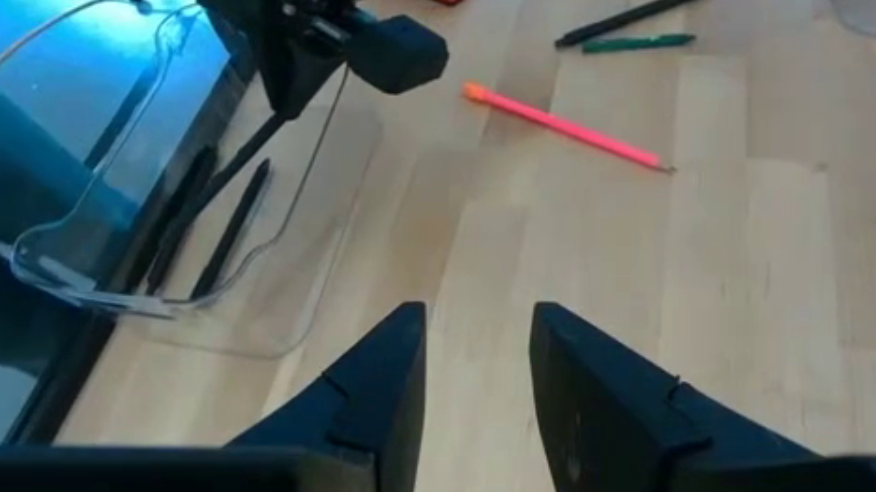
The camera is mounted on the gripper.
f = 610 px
The distance between the lens and the pink pencil at pixel (478, 92) is 50 cm.
